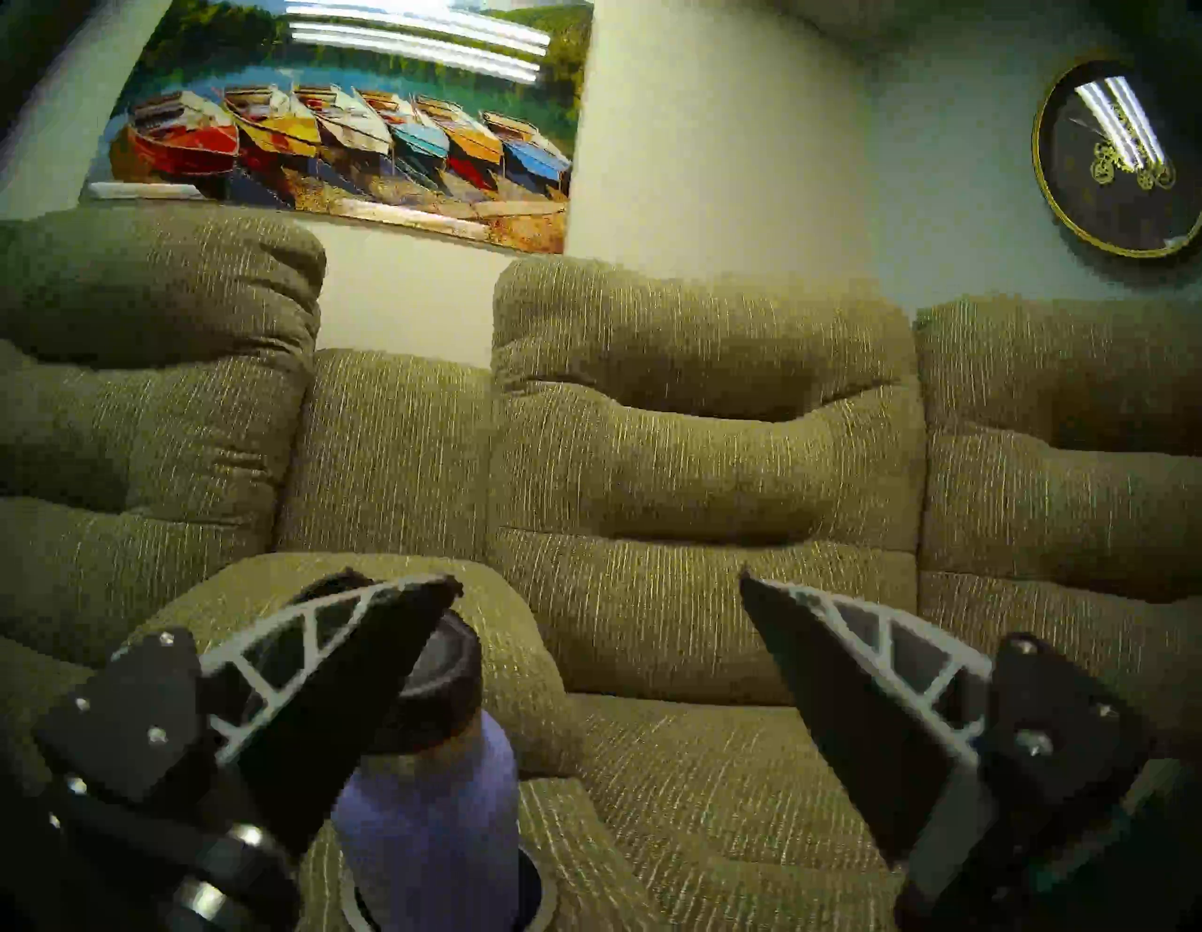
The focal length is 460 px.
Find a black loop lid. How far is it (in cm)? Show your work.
Position in the image: (435, 703)
Edge pixels: (409, 753), (476, 635)
Size in pixels = sqrt((476 - 409)**2 + (753 - 635)**2) = 136 px
True size ~ 4.2 cm
Depth = focal length * true size / size in pixels = 460 * 4.2 / 136 = 14.2 cm
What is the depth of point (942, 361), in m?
0.673
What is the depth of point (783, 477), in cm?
63.0
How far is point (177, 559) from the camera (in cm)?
44.3
